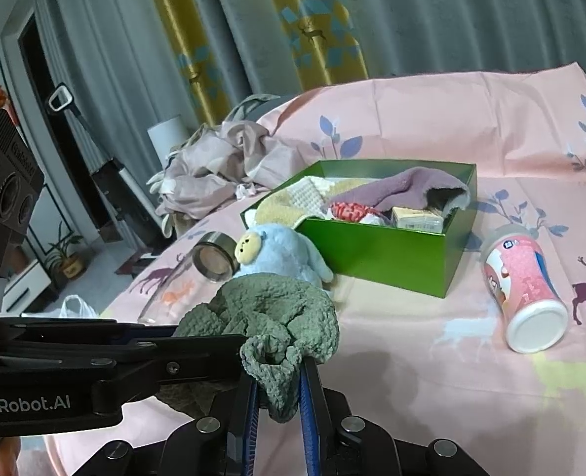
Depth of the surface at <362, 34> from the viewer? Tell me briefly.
Close to 87.3 centimetres.

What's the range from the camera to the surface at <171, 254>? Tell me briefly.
It's roughly 52.1 centimetres from the lens.

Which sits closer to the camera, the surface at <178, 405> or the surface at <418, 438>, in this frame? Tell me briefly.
That's the surface at <178, 405>.

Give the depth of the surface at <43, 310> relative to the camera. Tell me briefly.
Maybe 150.2 centimetres.

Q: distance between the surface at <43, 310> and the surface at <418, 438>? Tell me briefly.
Approximately 224.1 centimetres.

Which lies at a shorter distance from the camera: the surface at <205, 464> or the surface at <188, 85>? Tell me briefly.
Looks like the surface at <205, 464>.

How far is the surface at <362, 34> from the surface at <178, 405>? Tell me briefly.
Roughly 113.7 centimetres.

